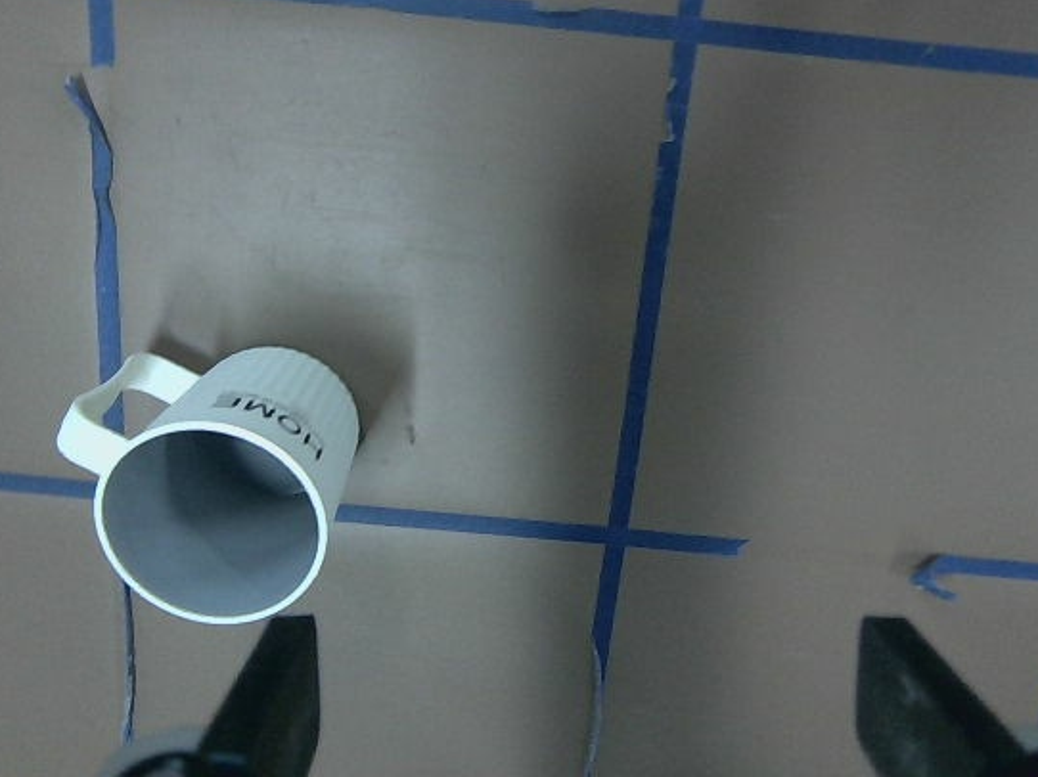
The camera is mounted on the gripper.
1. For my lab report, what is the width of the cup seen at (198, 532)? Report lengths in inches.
3.3in, roughly.
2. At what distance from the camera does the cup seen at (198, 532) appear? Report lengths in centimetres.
34.2cm from the camera.
